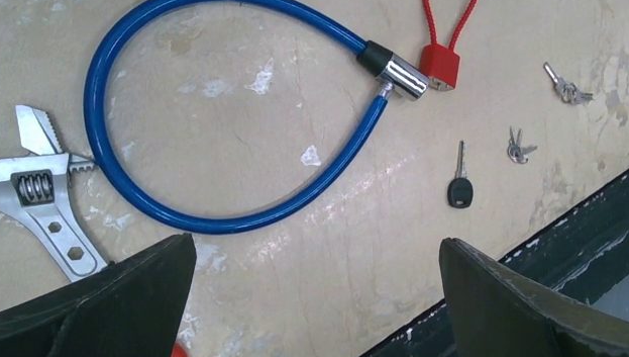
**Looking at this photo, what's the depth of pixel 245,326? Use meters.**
roughly 0.342 meters

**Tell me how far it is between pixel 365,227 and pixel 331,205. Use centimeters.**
roughly 3.8 centimeters

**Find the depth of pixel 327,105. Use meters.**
roughly 0.351 meters

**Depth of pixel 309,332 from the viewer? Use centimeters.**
roughly 36.2 centimeters

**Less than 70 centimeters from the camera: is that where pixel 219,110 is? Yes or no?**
yes

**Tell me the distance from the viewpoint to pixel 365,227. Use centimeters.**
roughly 37.3 centimeters

